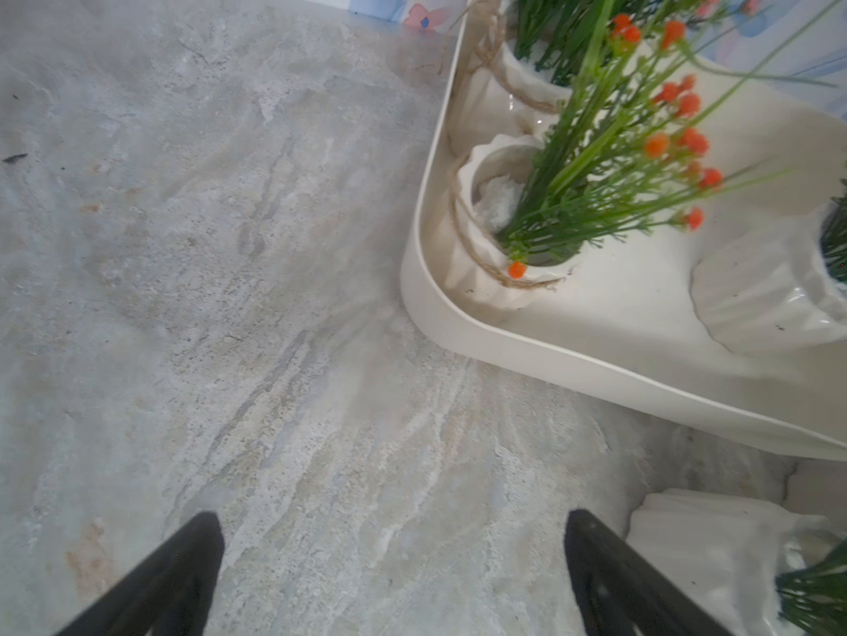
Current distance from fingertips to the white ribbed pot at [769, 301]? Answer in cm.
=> 32.2 centimetres.
